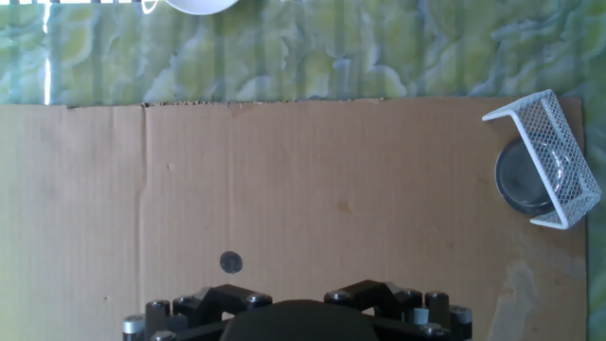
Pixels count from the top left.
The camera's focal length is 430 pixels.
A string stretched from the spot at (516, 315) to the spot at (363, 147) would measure 22.2 cm.
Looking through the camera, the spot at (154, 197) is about 40.8 cm away.
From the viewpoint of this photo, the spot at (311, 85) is 41.8 cm away.
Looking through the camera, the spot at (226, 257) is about 41.0 cm away.
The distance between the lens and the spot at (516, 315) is 41.9 cm.
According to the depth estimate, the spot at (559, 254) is 41.9 cm from the camera.
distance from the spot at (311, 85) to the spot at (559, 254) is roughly 29.2 cm
